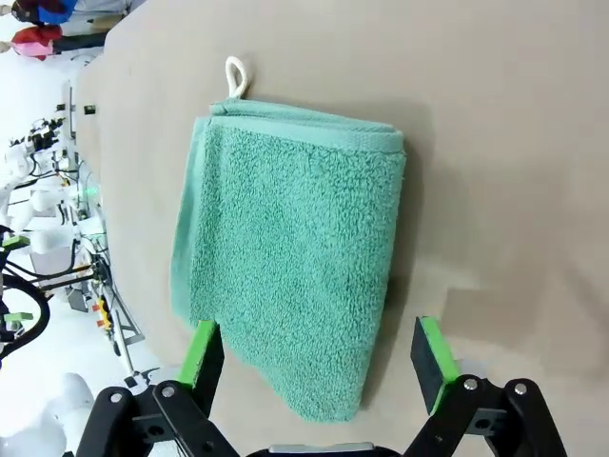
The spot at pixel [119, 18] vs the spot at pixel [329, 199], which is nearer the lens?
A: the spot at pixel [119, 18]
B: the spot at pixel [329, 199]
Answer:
B
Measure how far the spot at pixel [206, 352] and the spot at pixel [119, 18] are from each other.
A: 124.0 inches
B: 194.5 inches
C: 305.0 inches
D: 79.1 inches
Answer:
B
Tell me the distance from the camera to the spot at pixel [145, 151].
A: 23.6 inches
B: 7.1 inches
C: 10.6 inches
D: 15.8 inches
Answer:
D
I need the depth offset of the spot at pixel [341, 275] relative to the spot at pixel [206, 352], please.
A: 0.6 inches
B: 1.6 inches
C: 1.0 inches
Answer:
B
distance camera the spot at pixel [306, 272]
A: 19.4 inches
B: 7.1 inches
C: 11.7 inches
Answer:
B
